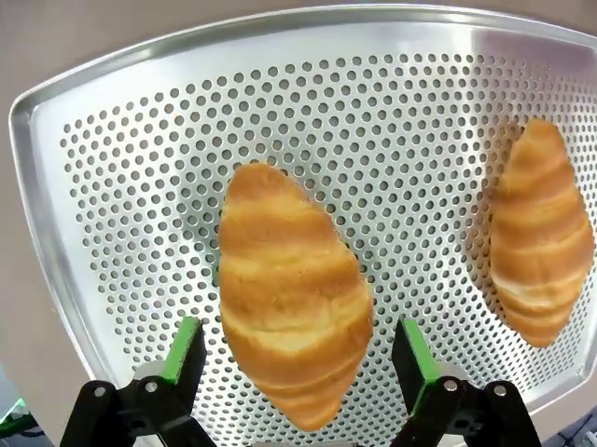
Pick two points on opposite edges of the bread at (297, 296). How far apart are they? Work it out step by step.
Physical size ~ 6.4 cm
Edges: (221, 296), (370, 296)
Size in pixels = 370 - 221 = 149 px
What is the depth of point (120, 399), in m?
0.084
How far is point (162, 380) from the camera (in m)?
0.092
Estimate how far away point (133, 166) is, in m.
0.153
